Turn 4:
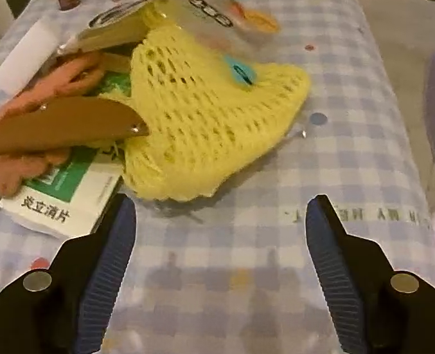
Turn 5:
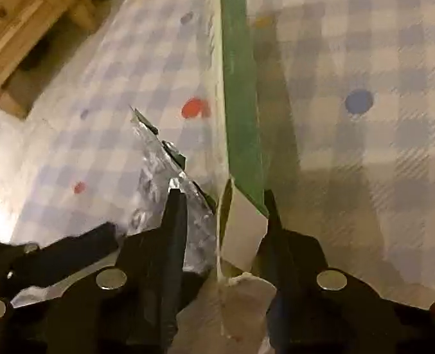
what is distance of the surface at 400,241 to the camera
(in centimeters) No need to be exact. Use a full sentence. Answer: From the lens, the surface at 400,241 is about 15 centimetres away.
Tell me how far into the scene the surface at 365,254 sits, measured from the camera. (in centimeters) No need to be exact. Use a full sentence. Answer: The z-distance from the camera to the surface at 365,254 is 16 centimetres.
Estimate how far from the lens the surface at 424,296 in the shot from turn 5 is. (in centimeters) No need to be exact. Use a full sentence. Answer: The camera's distance to the surface at 424,296 in the shot from turn 5 comes out to 14 centimetres.
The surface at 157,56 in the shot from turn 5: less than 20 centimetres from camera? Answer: No
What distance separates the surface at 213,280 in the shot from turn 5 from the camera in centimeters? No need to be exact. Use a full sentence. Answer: The surface at 213,280 in the shot from turn 5 is at a depth of 18 centimetres.
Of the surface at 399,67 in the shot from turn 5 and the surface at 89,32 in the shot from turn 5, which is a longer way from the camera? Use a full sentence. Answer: Of the two, the surface at 399,67 in the shot from turn 5 and the surface at 89,32 in the shot from turn 5, the farther is the surface at 89,32 in the shot from turn 5.
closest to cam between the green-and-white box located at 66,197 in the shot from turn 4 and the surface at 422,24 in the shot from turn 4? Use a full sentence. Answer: Looking at the green-and-white box located at 66,197 in the shot from turn 4 and the surface at 422,24 in the shot from turn 4, the camera sits closer to the green-and-white box located at 66,197 in the shot from turn 4.
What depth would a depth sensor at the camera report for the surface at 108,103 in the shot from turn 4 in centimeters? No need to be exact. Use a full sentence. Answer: The surface at 108,103 in the shot from turn 4 has a depth from the camera of 27 centimetres.
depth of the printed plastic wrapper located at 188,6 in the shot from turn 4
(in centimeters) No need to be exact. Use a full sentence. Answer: The camera is separated from the printed plastic wrapper located at 188,6 in the shot from turn 4 by 30 centimetres.
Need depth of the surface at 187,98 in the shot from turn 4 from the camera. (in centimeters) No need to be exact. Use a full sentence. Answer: The depth at the surface at 187,98 in the shot from turn 4 is 26 centimetres.
